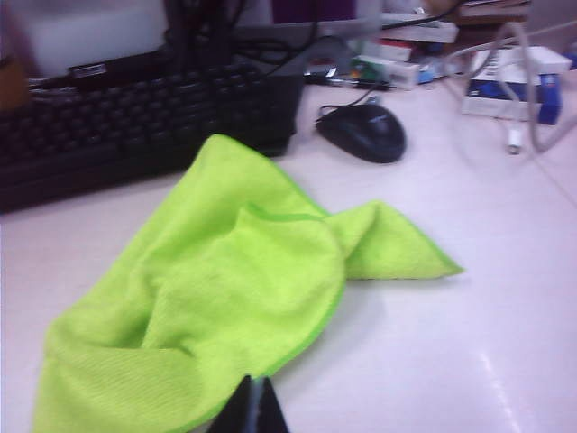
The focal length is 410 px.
i need the depth for the mouse located at (362, 133)
1: 12.2cm 2: 26.5cm 3: 18.0cm 4: 39.1cm
-> 4
depth from camera for the surface at (551, 344)
1: 44.3cm 2: 23.2cm
-> 2
How far is the surface at (552, 119) to the mouse located at (362, 133)?
1: 11.5cm 2: 21.2cm 3: 72.5cm 4: 39.2cm
-> 2
The surface at (552, 119) or the surface at (484, 417), which one's closer?
1: the surface at (484, 417) 2: the surface at (552, 119)
-> 1
The surface at (187, 144) from the surface at (226, 309), distance?
1: 20.1cm 2: 29.3cm 3: 62.0cm 4: 42.6cm
-> 1
The surface at (94, 138) to the surface at (484, 417), how far?
1: 37.7cm 2: 62.7cm
-> 1
What's the distance to the surface at (226, 309) from the camera position?
1: 36.3cm 2: 23.7cm
-> 2
How much distance lies between the surface at (423, 309) and the surface at (551, 344), point to point?
1: 7.0cm 2: 14.0cm 3: 3.5cm
-> 1
